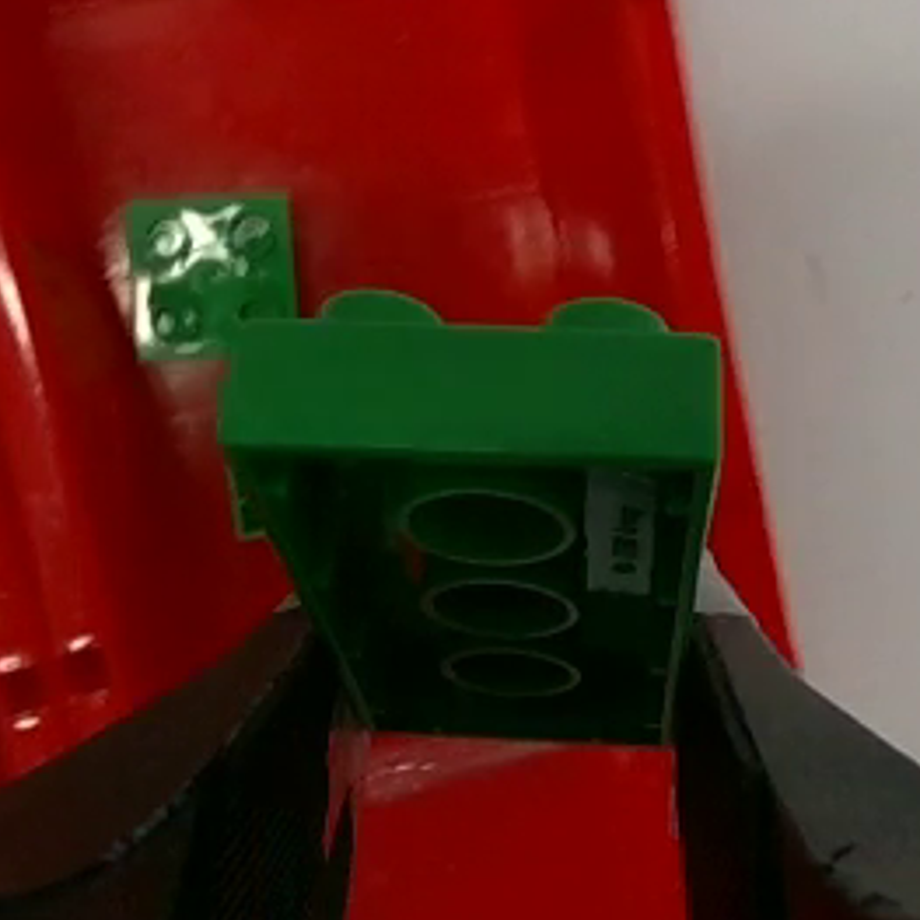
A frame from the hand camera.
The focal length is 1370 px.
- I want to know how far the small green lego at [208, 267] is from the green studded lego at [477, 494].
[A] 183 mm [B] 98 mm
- A
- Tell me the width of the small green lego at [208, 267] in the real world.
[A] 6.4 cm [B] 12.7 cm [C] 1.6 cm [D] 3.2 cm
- D
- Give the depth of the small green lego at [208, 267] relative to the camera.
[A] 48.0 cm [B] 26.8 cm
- B
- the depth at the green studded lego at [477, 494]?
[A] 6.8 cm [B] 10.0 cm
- B
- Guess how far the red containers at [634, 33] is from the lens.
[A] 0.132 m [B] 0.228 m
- B
